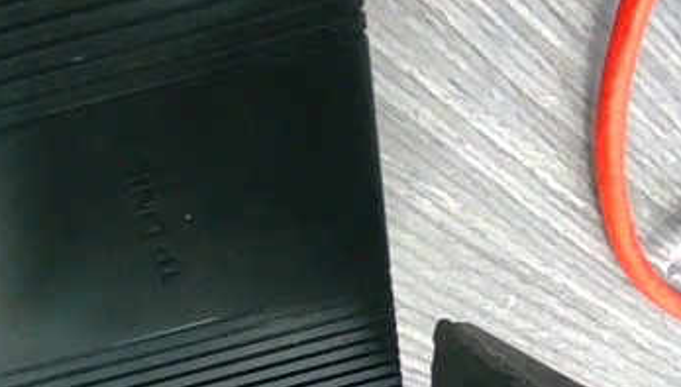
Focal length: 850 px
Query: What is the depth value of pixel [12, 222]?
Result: about 102 mm
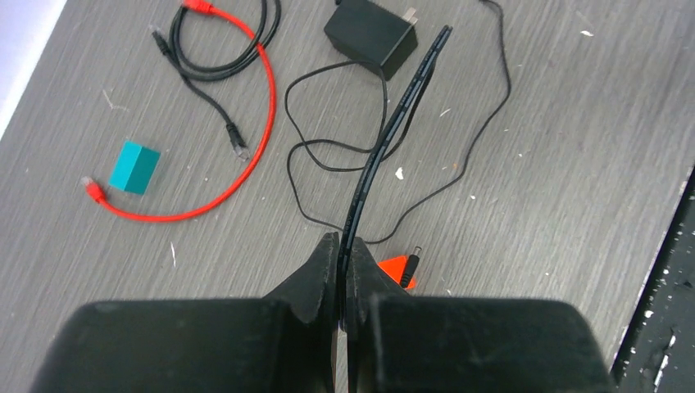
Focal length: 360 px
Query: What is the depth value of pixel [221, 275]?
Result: about 338 mm
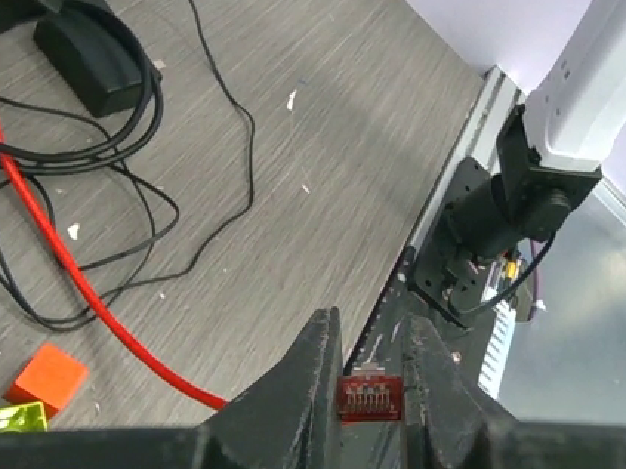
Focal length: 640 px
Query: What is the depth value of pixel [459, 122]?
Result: about 693 mm
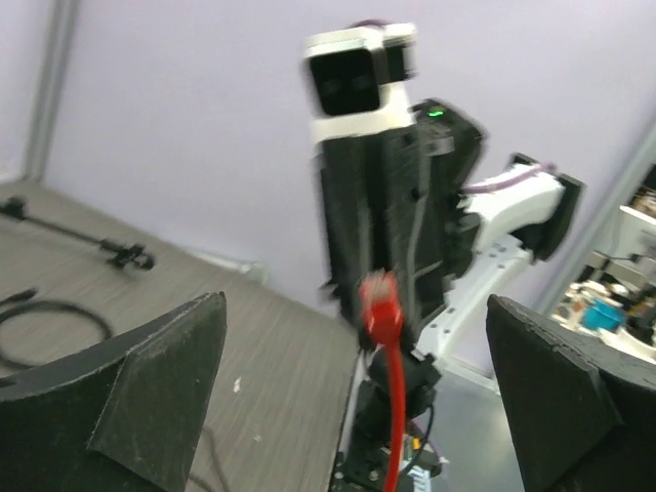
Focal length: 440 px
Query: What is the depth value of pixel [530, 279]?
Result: about 820 mm
